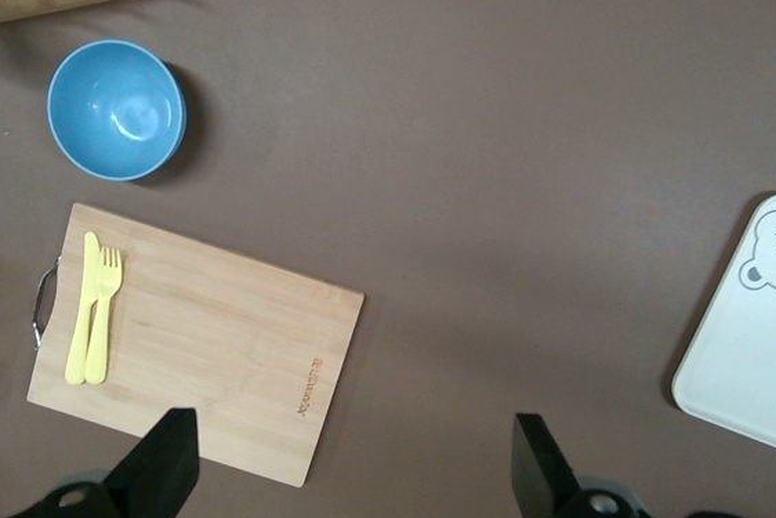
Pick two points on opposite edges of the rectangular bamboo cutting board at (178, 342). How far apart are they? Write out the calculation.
Physical size ≈ 32.5 cm
Edges: (54, 302), (334, 392)
Apparent size = √((334 − 54)² + (392 − 302)²) = 294 px
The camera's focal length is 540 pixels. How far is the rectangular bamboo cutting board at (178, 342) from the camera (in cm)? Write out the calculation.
Depth = focal length × physical size / apparent size = 540 × 32.5 / 294 = 59.7 cm
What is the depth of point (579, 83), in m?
0.56
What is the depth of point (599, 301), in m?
0.59
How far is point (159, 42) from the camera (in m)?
0.56
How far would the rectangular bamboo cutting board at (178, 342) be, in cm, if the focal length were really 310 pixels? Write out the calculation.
Depth = focal length × physical size / apparent size = 310 × 32.5 / 294 = 34.3 cm
